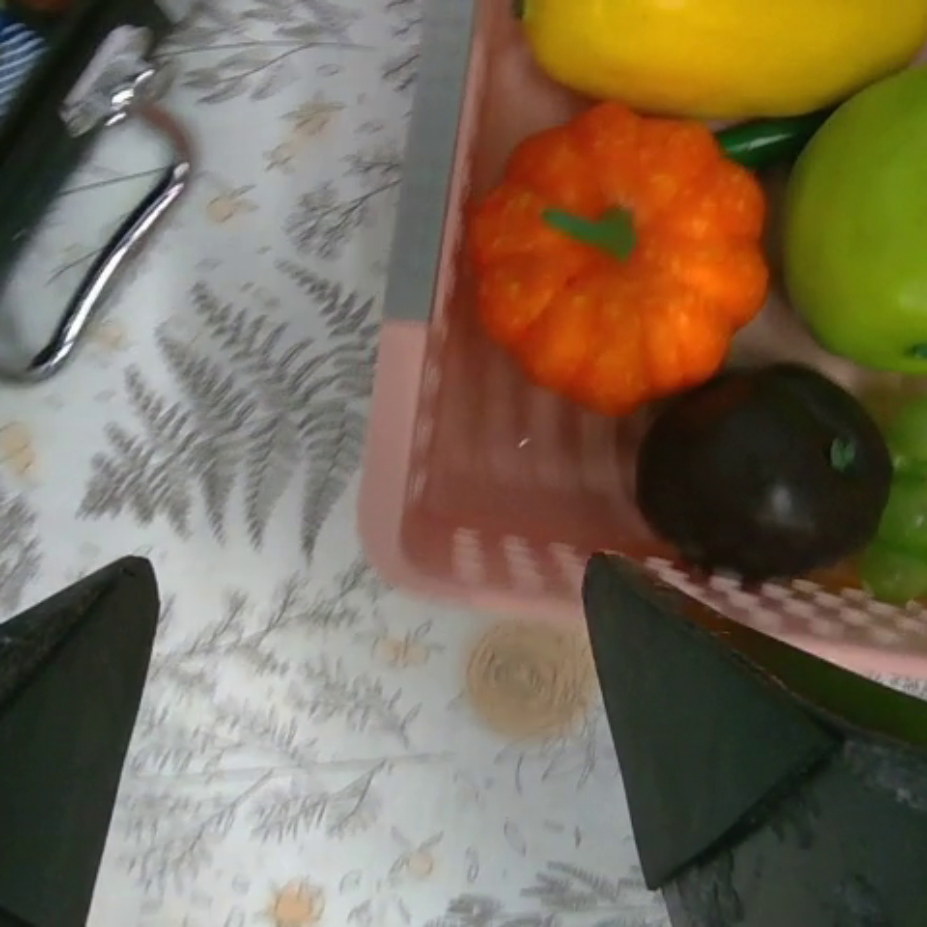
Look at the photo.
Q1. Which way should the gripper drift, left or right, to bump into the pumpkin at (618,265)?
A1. right

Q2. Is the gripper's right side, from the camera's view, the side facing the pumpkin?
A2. yes

